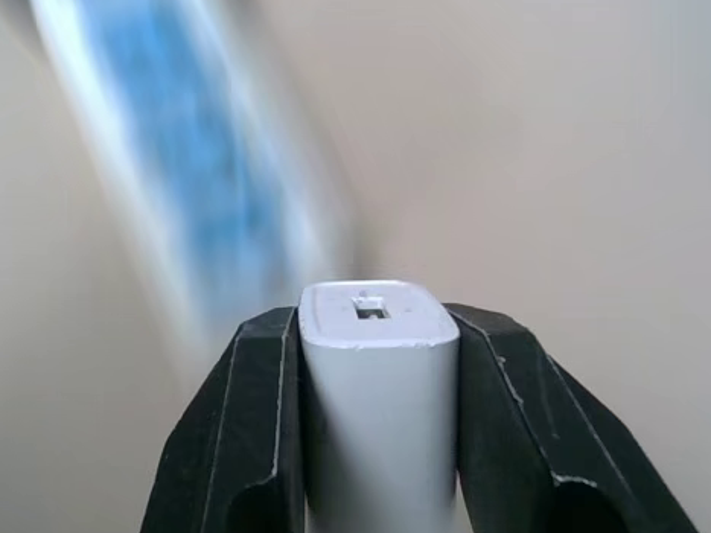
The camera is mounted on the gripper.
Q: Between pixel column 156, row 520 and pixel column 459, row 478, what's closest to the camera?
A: Pixel column 156, row 520
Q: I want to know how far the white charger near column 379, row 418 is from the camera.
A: 7.9 cm
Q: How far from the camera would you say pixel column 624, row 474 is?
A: 6.4 cm
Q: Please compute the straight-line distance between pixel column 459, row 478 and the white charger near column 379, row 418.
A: 1.6 cm
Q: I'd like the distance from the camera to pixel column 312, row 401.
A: 8.1 cm
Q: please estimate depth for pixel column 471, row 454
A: 8.1 cm
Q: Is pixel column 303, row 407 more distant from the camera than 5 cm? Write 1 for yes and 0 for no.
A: 1
